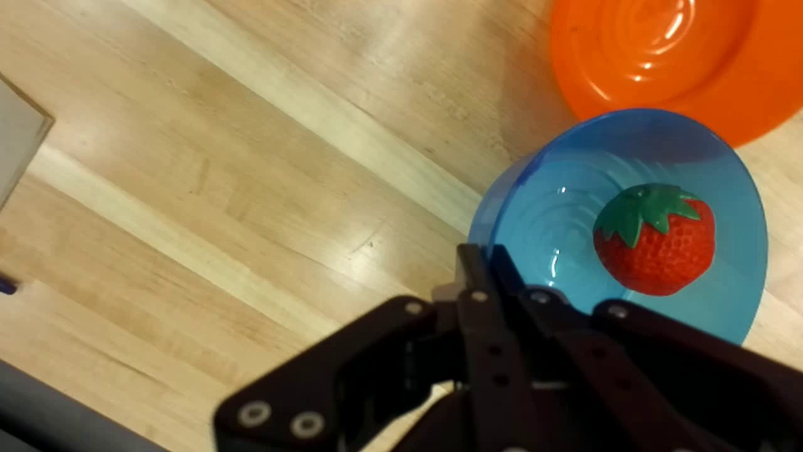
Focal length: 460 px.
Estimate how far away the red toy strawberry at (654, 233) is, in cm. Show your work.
Physical size ~ 4.5 cm
Endpoints: (654, 184), (654, 294)
Size in the image = 294 - 184 = 110 px
Depth = focal length * physical size / size in the image = 460 * 4.5 / 110 = 18.8 cm
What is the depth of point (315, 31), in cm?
25.0
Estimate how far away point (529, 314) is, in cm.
12.0
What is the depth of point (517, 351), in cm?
9.6
